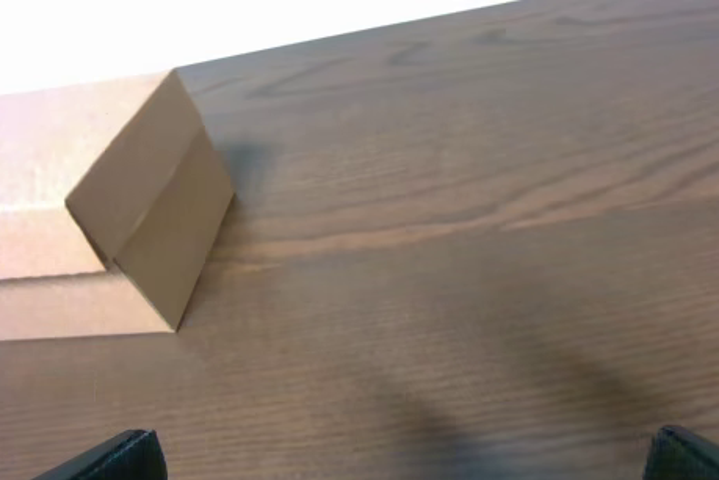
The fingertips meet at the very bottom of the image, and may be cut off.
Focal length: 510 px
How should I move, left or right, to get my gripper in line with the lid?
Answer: Left, no doubt.
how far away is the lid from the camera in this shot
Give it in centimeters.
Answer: Approximately 25.0 cm.
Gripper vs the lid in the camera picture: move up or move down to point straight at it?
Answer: Nudge it up.
